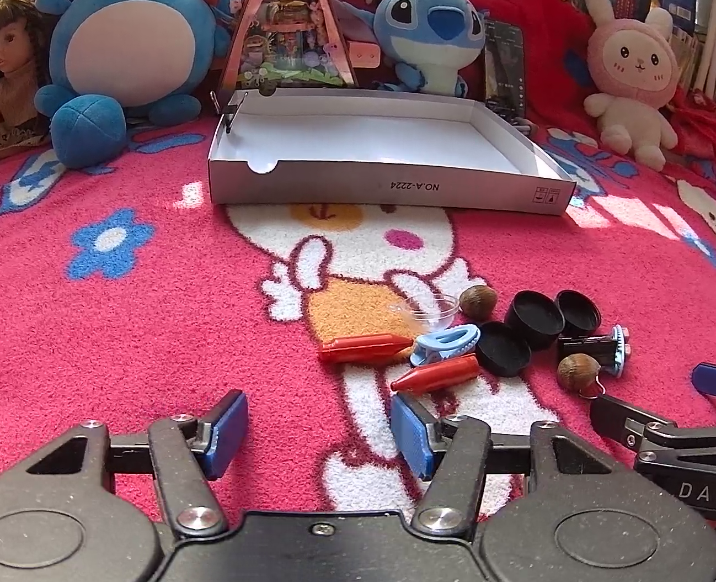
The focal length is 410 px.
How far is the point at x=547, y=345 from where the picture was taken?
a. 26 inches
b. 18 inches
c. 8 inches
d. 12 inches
c
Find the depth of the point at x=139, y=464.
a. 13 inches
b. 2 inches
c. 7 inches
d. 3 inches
d
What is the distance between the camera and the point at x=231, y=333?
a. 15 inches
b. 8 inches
b
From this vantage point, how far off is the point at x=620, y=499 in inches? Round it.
2 inches.
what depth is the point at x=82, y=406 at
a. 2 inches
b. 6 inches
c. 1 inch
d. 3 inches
b
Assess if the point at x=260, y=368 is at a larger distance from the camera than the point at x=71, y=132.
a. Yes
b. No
b
